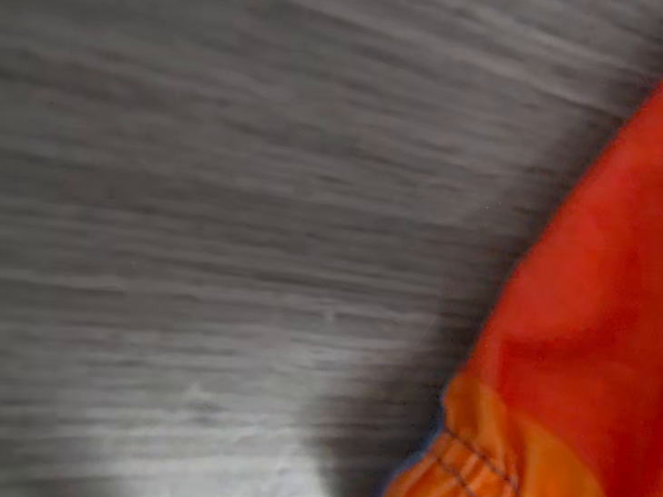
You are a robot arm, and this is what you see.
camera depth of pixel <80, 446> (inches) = 3.7
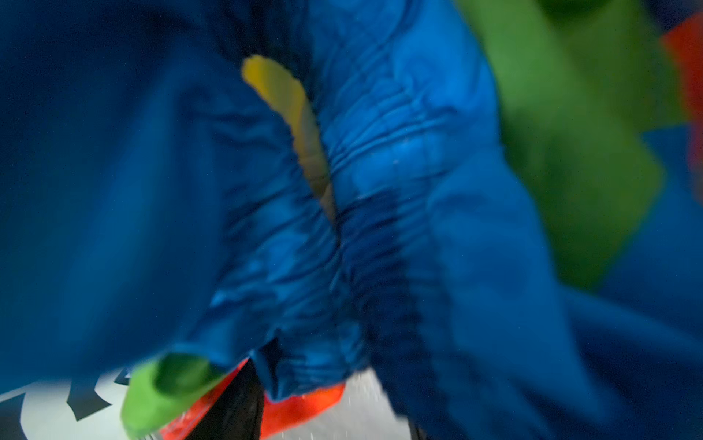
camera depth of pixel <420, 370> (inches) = 3.3
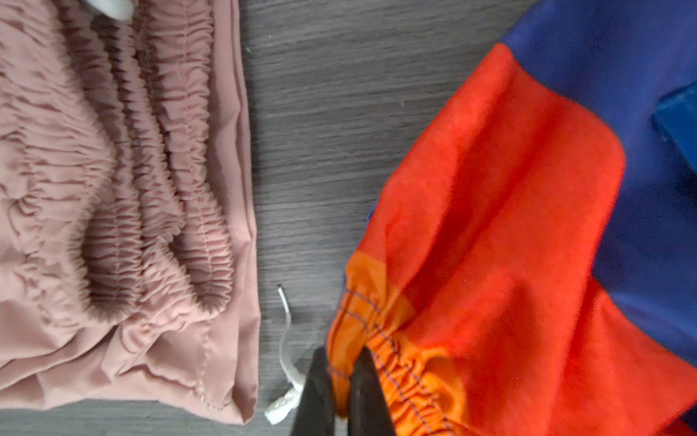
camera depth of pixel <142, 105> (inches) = 4.5
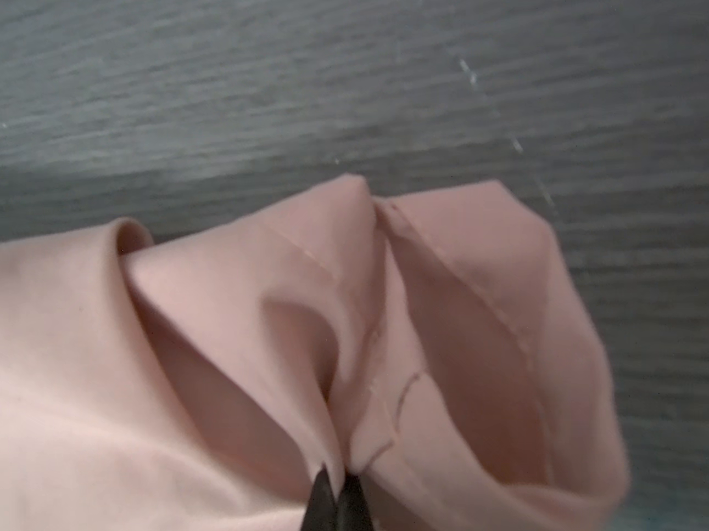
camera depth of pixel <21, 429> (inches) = 3.6
